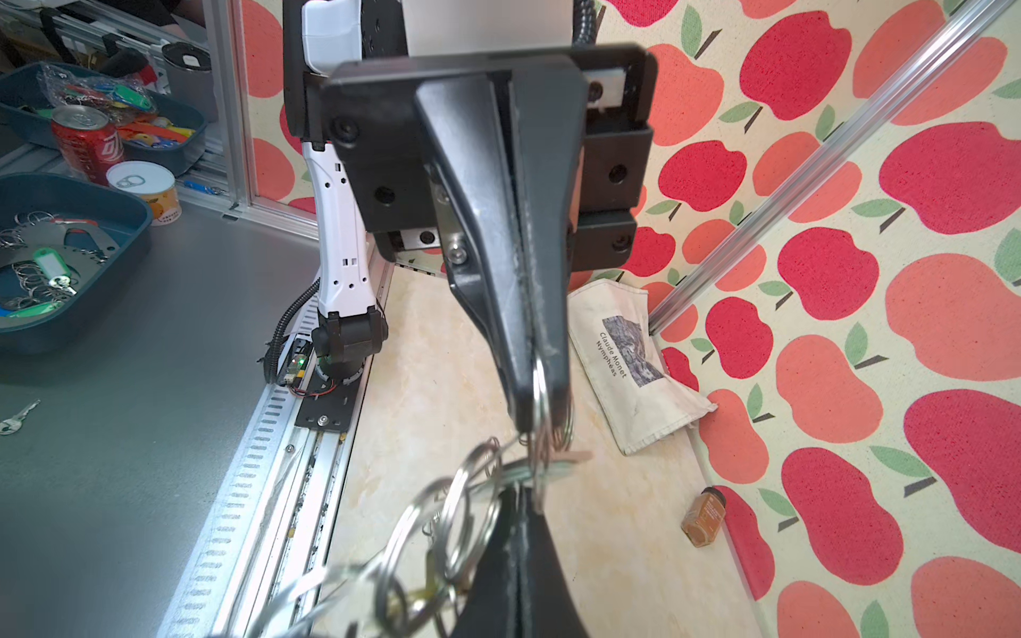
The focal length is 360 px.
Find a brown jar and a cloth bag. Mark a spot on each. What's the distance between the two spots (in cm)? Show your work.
Brown jar: pixel (703, 519), depth ~ 64.8 cm
Cloth bag: pixel (650, 406), depth ~ 72.3 cm
Offset in the image plane ~ 18.6 cm
Depth offset = 72.3 - 64.8 = 7.5 cm
Distance = sqrt(offset in the image plane**2 + depth offset**2) = sqrt(18.6**2 + 7.5**2) = 20.1 cm
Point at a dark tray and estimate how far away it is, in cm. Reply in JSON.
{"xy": [111, 213], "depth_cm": 53.8}
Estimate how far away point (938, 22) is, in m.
0.570
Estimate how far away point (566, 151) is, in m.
0.085
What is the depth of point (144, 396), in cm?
45.0
